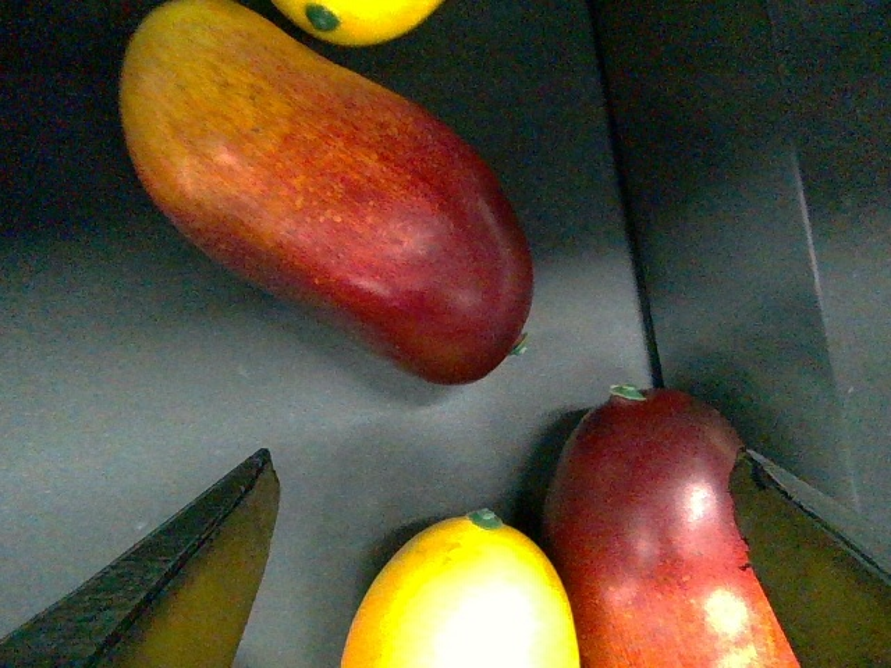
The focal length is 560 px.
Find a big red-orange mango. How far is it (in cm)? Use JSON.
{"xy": [336, 194], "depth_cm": 11.9}
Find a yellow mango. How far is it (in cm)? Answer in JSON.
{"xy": [467, 600], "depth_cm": 12.1}
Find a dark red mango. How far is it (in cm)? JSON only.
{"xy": [655, 530], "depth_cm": 13.0}
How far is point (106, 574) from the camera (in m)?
0.066
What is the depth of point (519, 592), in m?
0.123
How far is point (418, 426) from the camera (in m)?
0.171
